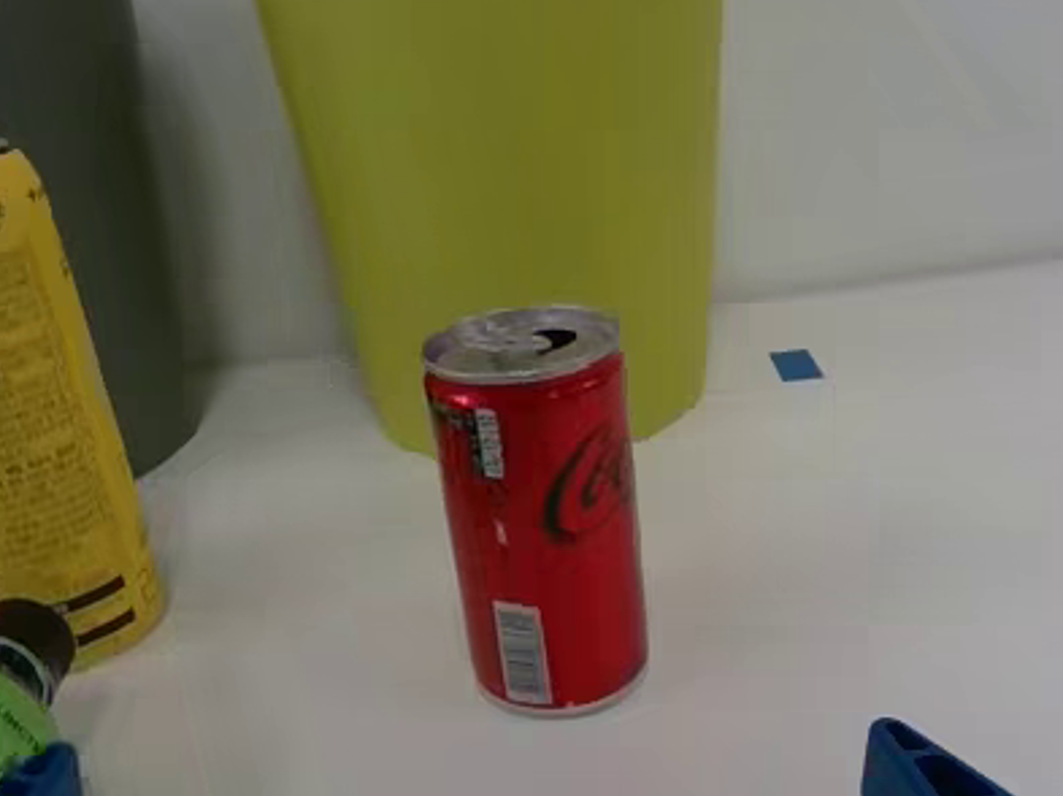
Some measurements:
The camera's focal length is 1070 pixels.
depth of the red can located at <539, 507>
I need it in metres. 0.26 m from the camera.
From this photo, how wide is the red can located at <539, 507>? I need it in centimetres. 5 cm or so.
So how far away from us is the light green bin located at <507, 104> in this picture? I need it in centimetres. It's 37 cm away.
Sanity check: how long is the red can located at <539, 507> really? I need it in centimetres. Probably 11 cm.
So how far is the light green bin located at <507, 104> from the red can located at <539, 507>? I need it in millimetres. They're about 174 mm apart.
